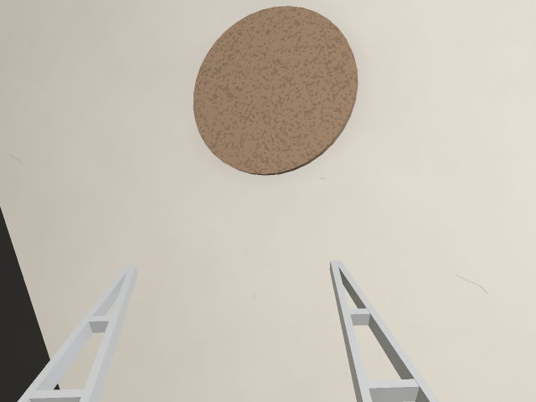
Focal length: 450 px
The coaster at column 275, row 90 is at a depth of 0.25 m.
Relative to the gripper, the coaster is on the right.
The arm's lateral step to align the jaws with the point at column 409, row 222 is 0.08 m to the right.
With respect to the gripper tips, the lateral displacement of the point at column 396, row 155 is 0.08 m to the right.
